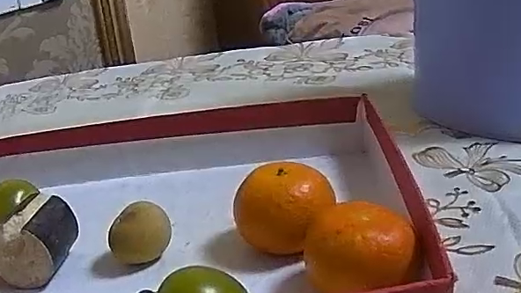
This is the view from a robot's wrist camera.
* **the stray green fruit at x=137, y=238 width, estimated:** 1.0 inches
